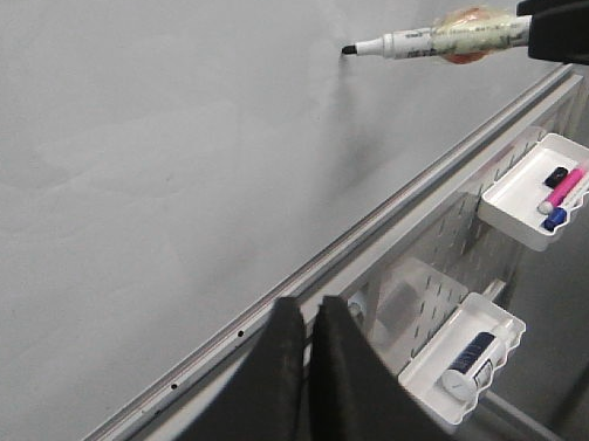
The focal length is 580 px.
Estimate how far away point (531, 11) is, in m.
0.299
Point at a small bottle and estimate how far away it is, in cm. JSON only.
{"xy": [470, 372], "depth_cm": 67.7}
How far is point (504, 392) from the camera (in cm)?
115.6
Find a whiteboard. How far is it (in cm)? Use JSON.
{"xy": [161, 136], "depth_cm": 23.2}
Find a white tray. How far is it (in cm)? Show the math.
Location: (509, 204)
Edges: (515, 165), (575, 213)
Span in pixels = sqrt((575 - 515)^2 + (213 - 165)^2) = 77 px
Real span ≈ 8.8 cm
Distance from the camera = focal length * real span / span in pixels = 580 * 8.8 / 77 = 66.3 cm
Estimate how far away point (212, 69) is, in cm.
24.2
